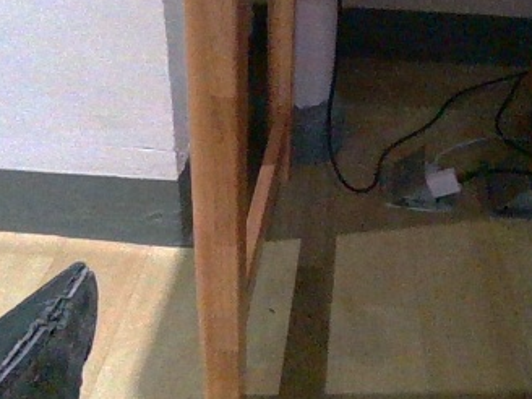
**Question:** With respect to the gripper, is the desk leg located at (x=206, y=83) located on the left or on the right?
**Answer:** left

**Question:** Please estimate how far the desk leg located at (x=206, y=83) lies ahead of the gripper tips along its pointing axis.
**Answer:** 13.3 inches

